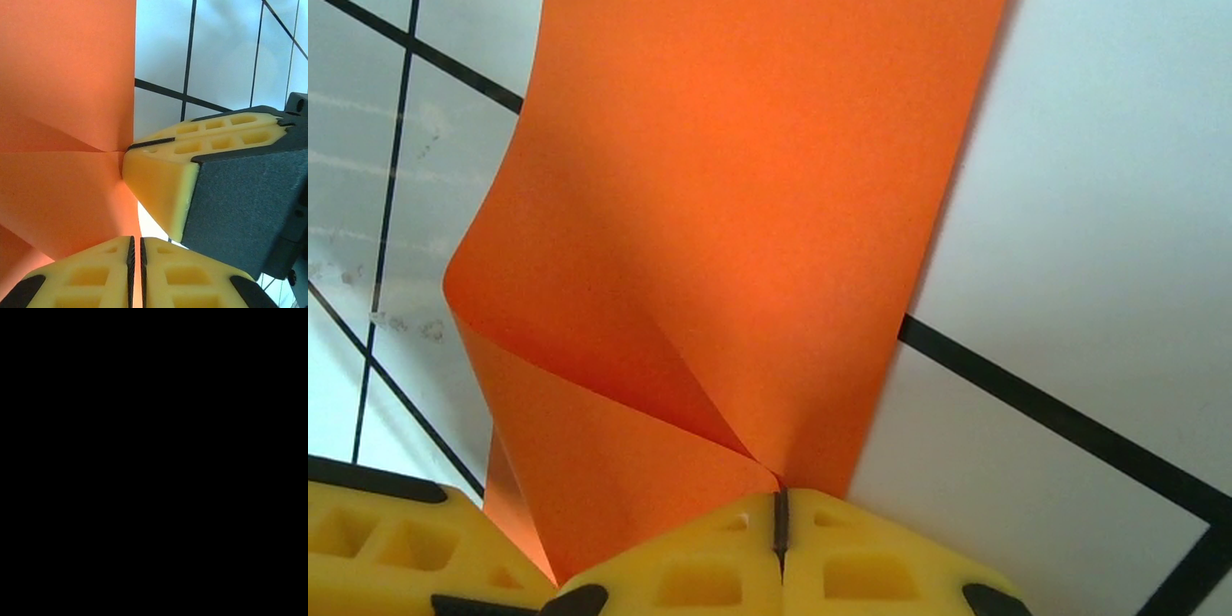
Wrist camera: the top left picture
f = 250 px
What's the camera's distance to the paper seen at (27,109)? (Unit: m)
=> 0.080 metres
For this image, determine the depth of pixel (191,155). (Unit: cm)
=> 9.3 centimetres
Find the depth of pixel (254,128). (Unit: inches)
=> 4.0 inches
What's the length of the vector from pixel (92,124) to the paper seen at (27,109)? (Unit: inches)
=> 1.0 inches
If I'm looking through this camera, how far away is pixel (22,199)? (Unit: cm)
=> 7.9 centimetres
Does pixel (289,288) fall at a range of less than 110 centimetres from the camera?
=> yes
